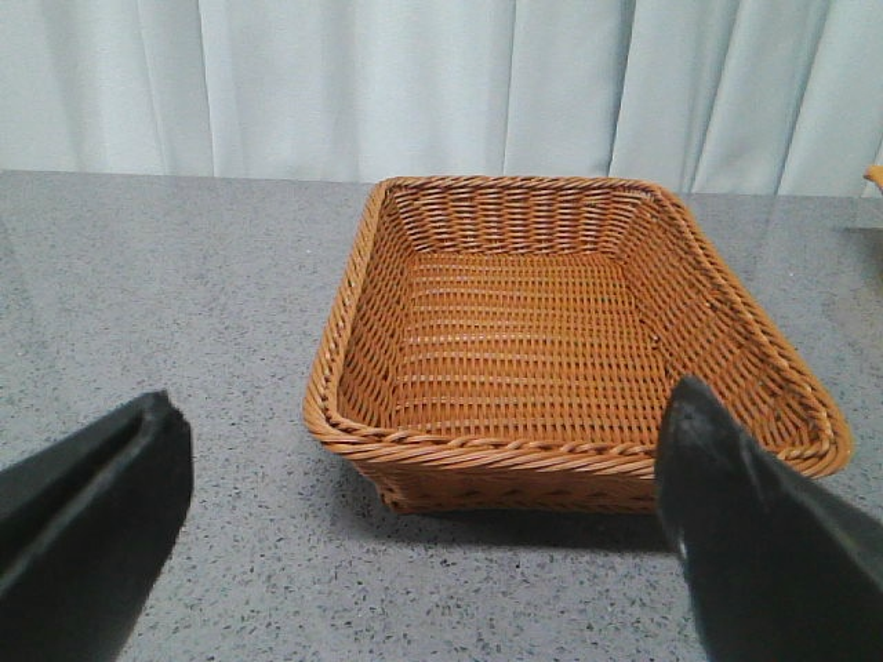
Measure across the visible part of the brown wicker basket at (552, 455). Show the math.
True size: about 24.1 cm
Edge pixels: (320, 344), (789, 344)
Apparent size = 789 - 320 = 469 px
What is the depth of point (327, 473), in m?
0.353
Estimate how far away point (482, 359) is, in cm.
43.3
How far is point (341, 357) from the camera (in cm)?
33.2
